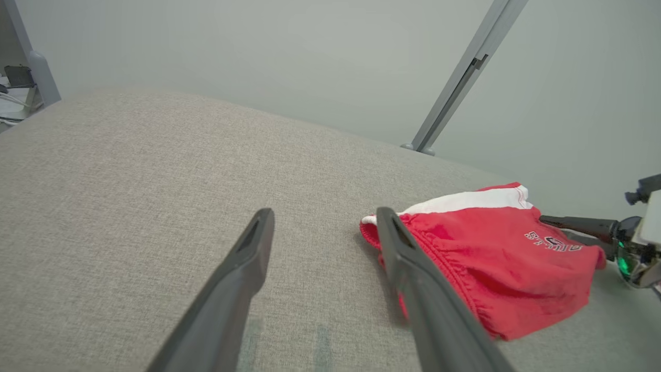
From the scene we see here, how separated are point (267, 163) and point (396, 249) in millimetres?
233

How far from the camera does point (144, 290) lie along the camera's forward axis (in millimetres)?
161

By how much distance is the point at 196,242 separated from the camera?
0.638 feet

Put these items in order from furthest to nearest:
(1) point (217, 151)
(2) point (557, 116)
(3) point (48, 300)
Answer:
(2) point (557, 116), (1) point (217, 151), (3) point (48, 300)

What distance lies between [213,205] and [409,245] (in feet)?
0.628

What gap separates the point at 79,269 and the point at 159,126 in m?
0.184

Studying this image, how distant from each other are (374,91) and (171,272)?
58.4 centimetres

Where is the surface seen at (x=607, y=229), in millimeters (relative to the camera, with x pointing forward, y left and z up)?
(285, -328, -51)

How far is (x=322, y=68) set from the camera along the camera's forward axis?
59.7 centimetres

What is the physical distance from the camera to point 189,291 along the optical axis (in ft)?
0.551

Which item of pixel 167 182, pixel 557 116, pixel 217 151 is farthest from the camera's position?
pixel 557 116

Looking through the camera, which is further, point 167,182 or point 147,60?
point 147,60

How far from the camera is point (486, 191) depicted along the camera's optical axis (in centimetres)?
33.0

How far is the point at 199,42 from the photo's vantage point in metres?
0.560

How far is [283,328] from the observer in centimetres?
16.7

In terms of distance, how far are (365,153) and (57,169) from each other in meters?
0.333

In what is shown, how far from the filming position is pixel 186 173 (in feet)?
0.802

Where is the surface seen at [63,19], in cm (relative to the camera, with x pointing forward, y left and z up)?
(52.2, 57.0, 35.7)

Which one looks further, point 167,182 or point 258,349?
point 167,182

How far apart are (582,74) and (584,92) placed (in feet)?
0.176

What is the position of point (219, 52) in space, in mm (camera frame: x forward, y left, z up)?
(572, 247, 297)

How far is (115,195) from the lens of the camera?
20.8cm
